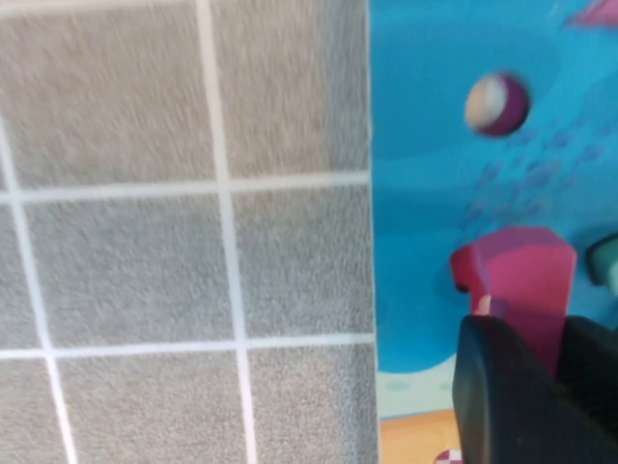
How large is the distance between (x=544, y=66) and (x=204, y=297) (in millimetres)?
89

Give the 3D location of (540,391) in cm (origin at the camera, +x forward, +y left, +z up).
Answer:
(8.2, -3.2, -2.1)

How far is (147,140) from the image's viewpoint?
129 millimetres

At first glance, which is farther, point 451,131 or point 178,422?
point 178,422

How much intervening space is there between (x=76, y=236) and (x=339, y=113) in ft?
0.218

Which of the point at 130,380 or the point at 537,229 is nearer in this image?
the point at 537,229

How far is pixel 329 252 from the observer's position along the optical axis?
13.4 cm

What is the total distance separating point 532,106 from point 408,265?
1.63 inches

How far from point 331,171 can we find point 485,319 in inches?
1.76

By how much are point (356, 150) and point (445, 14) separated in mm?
32

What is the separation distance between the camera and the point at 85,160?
0.131m

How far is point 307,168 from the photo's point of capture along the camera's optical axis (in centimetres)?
12.9

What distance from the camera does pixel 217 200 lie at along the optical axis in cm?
13.2

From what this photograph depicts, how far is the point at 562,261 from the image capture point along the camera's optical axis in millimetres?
105

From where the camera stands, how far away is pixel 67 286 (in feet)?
0.461

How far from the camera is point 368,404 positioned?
0.478ft

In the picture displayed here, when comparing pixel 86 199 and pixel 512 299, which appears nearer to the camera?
pixel 512 299

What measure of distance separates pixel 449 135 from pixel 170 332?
3.12 inches

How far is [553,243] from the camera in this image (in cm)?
10.4

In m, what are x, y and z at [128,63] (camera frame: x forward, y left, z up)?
(0.126, 0.039, 0.037)

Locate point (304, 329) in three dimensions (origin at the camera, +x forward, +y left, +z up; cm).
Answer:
(14.0, 0.1, -2.2)
